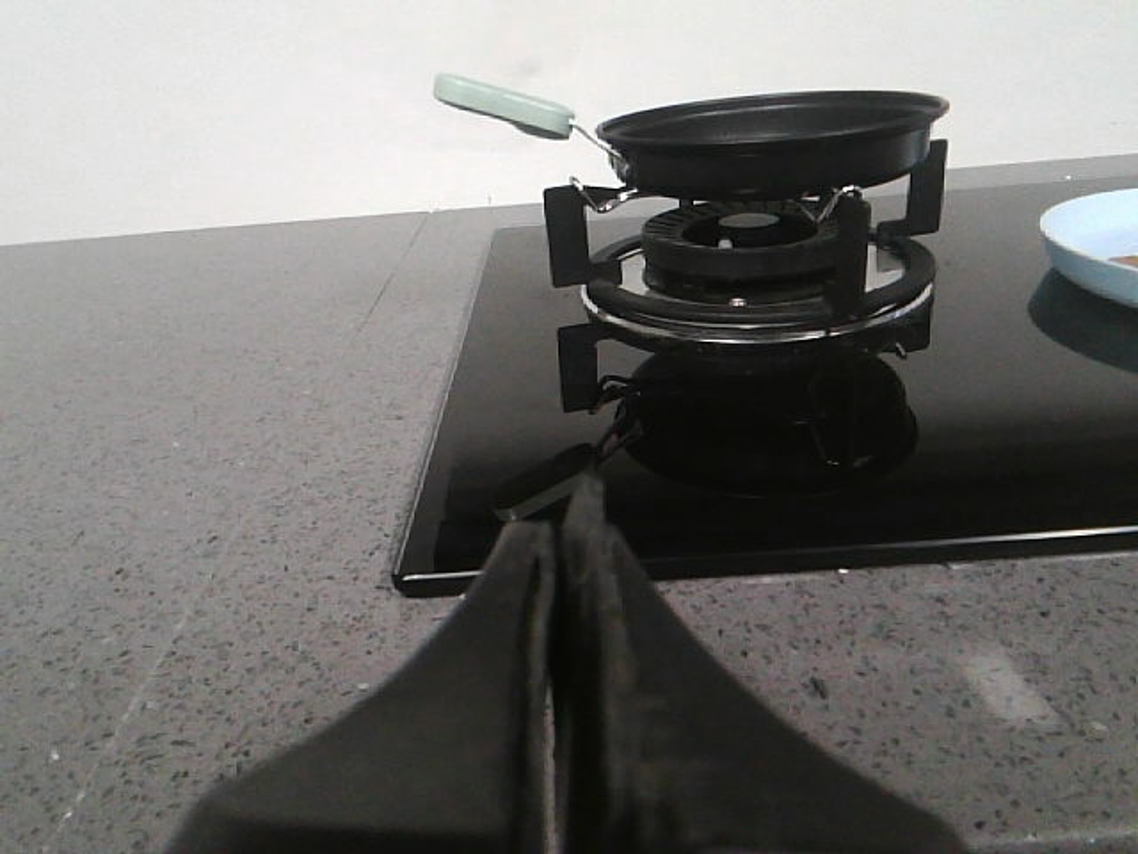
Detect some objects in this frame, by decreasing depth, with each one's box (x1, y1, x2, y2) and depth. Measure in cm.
light blue plate: [1040, 189, 1138, 308], 45.8 cm
black frying pan: [436, 75, 948, 199], 35.5 cm

